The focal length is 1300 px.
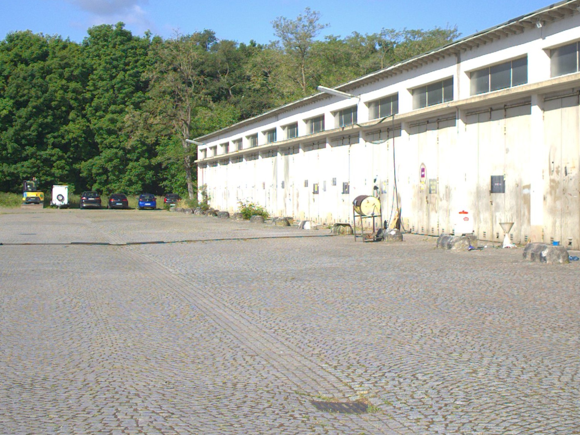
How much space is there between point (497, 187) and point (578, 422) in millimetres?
27338

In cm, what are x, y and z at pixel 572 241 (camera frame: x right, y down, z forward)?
(663, 57, 3049)

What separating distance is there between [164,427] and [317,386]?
2.63 meters

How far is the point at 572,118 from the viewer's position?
30498 mm

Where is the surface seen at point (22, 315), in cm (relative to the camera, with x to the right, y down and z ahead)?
(-326, 118, 1572)

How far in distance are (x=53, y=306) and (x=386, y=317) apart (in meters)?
4.43

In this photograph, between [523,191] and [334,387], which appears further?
[523,191]

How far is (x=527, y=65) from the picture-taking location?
1323 inches

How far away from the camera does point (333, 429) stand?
8.70 metres

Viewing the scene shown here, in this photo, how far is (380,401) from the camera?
10134mm

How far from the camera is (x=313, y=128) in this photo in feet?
200

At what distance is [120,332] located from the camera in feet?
46.4

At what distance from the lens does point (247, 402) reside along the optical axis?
9.58m

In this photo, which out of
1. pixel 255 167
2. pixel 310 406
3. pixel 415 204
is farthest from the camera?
pixel 255 167

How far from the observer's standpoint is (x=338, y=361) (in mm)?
12149

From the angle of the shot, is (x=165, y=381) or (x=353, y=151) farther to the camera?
(x=353, y=151)

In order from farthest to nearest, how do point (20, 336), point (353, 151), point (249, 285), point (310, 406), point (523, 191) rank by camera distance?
1. point (353, 151)
2. point (523, 191)
3. point (249, 285)
4. point (20, 336)
5. point (310, 406)

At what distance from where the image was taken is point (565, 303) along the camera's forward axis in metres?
17.1

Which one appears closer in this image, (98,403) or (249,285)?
(98,403)

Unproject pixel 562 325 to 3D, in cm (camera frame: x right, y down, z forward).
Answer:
(304, 119, 1452)

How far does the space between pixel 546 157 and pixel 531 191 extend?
160 cm

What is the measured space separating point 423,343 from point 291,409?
3.90 meters

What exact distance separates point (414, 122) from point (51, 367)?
1314 inches
